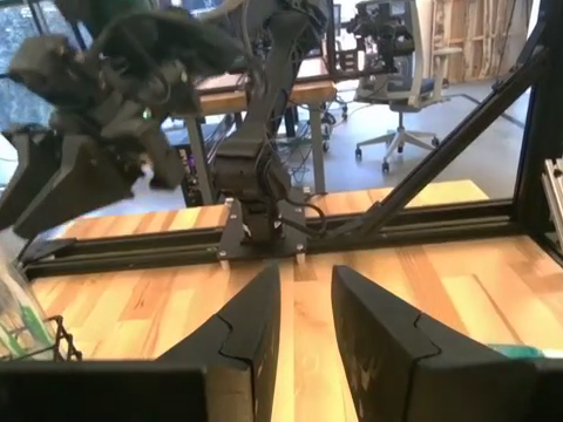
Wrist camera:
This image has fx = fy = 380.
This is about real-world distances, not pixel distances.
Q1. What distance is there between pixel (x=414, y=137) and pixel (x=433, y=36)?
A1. about 148.9 cm

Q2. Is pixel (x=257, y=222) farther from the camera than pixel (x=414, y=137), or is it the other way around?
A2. pixel (x=414, y=137)

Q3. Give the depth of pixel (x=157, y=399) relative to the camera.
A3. about 3.5 cm

